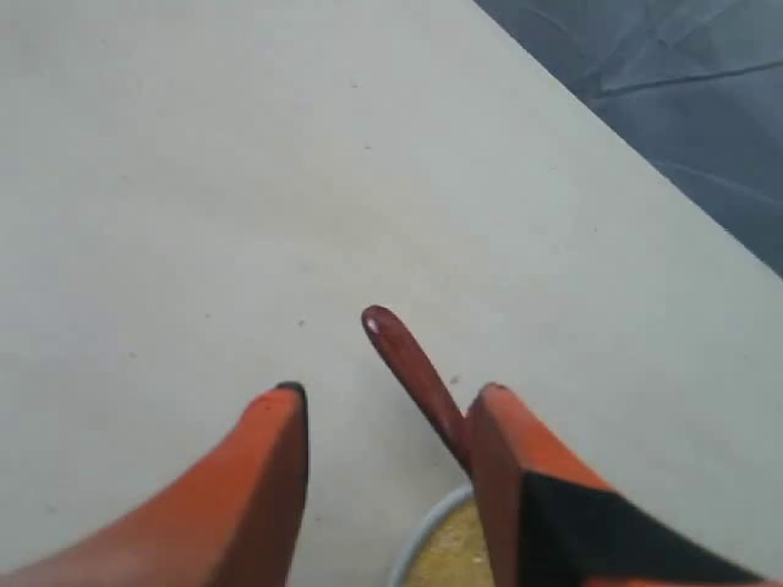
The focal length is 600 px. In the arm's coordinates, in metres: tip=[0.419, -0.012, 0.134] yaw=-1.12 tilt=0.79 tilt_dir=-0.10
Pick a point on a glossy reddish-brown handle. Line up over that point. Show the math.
Glossy reddish-brown handle: pixel (393, 339)
Where the gripper would land: (221, 437)
Gap right in the image: about 0.044 m
Gap up in the image: about 0.034 m
Image right, in the arm's axes = (cos(yaw), sin(yaw)) = (cos(-1.12), sin(-1.12)) = (0.436, -0.900)
Image up, in the arm's axes = (-sin(yaw), cos(yaw)) = (0.900, 0.436)
Move = gap right * image right + gap up * image up = 0.044 * (0.436, -0.900) + 0.034 * (0.900, 0.436) = (0.050, -0.025) m
Target = tip + move = (0.419, -0.012) + (0.050, -0.025) = (0.469, -0.037) m
Length of the move = sqrt(0.050^2 + (-0.025)^2) = 0.056 m
Lined up already (within 0.02 m)? 0.056 >= 0.02, so no
